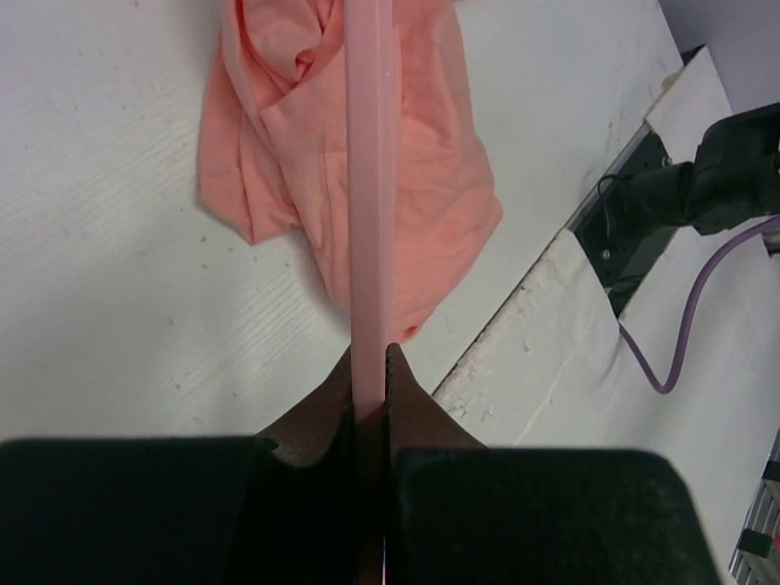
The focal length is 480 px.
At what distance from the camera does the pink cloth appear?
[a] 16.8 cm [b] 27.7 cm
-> b
